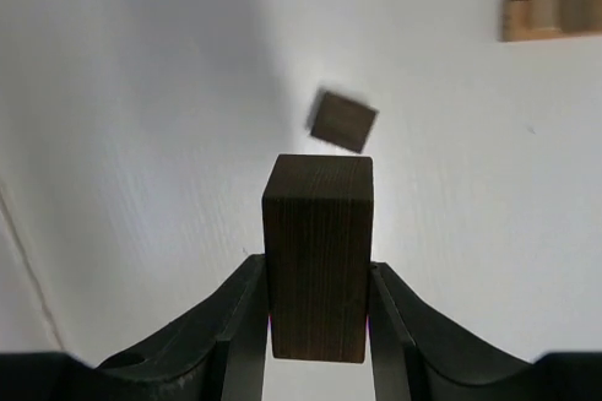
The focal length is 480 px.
<question>Looking at the dark brown block at column 318, row 200, how wide is it?</question>
<answer>around 2.8 cm</answer>
<question>how long the dark brown block at column 318, row 200 in real life</question>
<answer>around 6.3 cm</answer>
